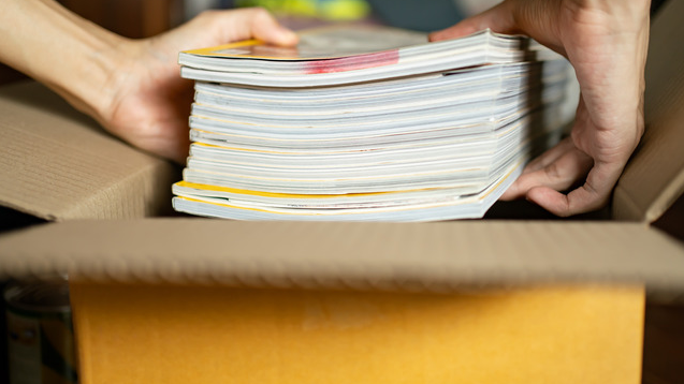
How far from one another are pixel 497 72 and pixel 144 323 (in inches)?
14.9

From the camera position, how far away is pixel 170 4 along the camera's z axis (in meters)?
3.25

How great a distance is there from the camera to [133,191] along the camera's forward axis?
0.65m

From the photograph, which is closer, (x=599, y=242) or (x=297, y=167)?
(x=599, y=242)

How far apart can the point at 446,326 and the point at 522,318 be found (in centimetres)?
6

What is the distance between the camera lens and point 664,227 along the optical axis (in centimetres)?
187

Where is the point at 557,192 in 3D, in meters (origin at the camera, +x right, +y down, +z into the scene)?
(0.24, 0.00, 0.64)

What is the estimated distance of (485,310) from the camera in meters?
0.47

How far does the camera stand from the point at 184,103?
790mm

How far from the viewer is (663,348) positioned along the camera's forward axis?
3.75 feet

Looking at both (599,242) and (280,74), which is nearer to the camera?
(599,242)

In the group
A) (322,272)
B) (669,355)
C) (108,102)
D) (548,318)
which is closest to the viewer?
(322,272)

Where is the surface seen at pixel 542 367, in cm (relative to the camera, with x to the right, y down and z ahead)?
(16, 14, 47)

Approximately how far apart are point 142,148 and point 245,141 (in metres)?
0.24

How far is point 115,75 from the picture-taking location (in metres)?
0.76

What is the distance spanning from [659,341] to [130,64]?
1103 mm

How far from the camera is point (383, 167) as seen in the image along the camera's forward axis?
1.83 ft

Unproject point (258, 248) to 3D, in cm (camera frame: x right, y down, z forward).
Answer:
(-5, 4, 37)

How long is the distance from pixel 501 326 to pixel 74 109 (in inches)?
25.9

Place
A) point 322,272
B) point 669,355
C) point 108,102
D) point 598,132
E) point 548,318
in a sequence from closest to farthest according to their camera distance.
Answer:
point 322,272
point 548,318
point 598,132
point 108,102
point 669,355

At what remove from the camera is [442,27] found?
3.09 m

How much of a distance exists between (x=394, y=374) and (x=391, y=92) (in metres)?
0.25

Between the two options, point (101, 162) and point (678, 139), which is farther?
point (101, 162)
